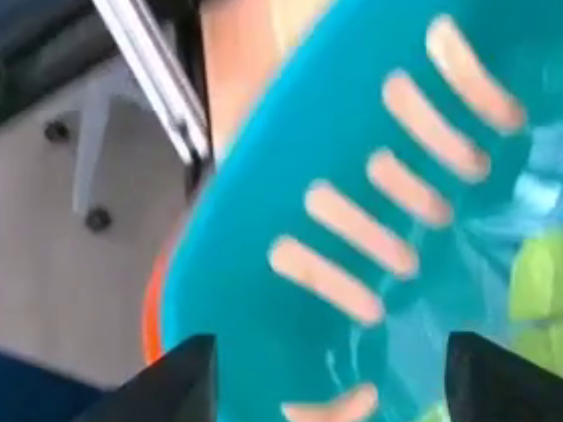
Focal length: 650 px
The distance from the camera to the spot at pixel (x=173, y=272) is two hundred thirty-one millimetres.
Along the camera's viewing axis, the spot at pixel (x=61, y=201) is one thousand nine hundred eleven millimetres out.
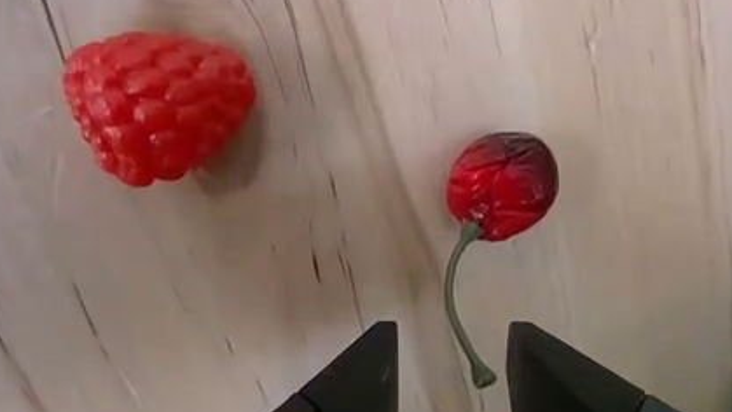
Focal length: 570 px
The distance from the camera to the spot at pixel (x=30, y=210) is one hundred millimetres.
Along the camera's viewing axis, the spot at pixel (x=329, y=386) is seventy-five millimetres out.
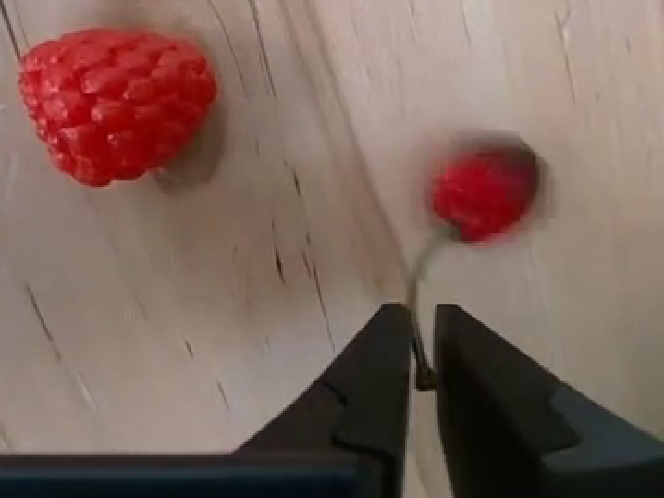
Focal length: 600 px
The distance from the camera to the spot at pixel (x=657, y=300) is one hundred fifty-one millimetres.
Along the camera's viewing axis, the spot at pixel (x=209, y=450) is one hundred twenty-three millimetres out.
